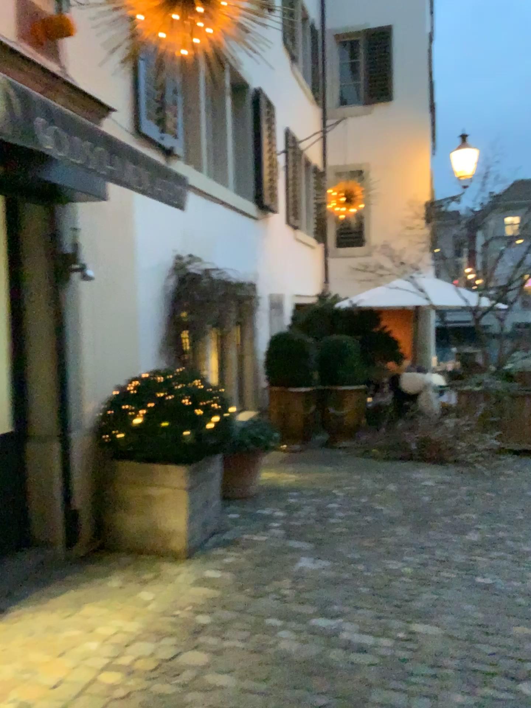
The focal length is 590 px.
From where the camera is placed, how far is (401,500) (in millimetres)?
4879

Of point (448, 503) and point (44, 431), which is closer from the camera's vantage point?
point (44, 431)

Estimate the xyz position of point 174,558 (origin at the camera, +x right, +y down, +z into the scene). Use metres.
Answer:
(-0.54, 1.26, 3.51)

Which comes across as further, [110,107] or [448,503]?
[448,503]

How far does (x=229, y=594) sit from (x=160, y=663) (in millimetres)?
694

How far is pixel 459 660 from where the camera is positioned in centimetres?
246

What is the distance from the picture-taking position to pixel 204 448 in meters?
3.64

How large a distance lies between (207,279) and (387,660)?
10.3ft

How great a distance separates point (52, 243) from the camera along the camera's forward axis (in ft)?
11.3

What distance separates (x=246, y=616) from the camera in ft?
9.14

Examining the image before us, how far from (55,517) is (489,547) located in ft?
8.86

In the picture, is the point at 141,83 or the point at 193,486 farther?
the point at 141,83

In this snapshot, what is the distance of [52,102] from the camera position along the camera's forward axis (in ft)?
8.32

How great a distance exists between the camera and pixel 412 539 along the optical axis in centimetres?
394

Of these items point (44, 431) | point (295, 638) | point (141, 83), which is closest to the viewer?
point (295, 638)

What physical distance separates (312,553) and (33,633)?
1.69 metres

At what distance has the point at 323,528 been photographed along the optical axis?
411 centimetres

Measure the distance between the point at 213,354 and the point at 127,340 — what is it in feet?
2.80

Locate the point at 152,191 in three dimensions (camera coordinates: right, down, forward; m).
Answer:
(-0.54, -0.75, 2.86)

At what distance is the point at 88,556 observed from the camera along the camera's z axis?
11.5 ft

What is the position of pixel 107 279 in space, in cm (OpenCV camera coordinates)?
(-105, -45, 397)

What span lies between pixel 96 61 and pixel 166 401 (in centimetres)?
217

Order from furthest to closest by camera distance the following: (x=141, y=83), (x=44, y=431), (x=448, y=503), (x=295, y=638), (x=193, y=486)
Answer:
1. (x=448, y=503)
2. (x=141, y=83)
3. (x=193, y=486)
4. (x=44, y=431)
5. (x=295, y=638)
